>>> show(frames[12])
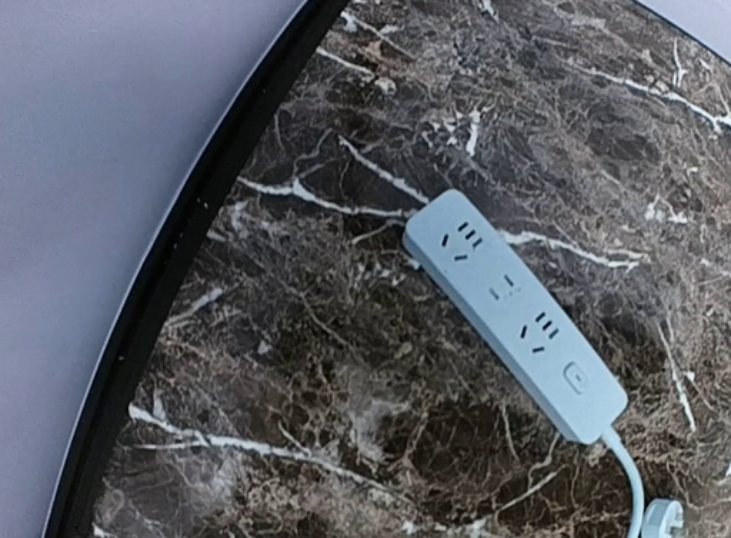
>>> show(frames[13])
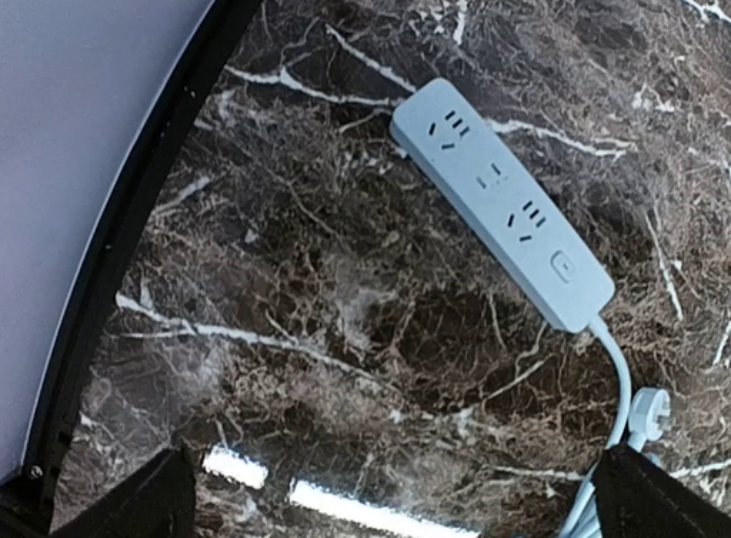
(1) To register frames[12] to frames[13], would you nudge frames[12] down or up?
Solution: Up.
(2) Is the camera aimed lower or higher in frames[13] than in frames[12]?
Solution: Lower.
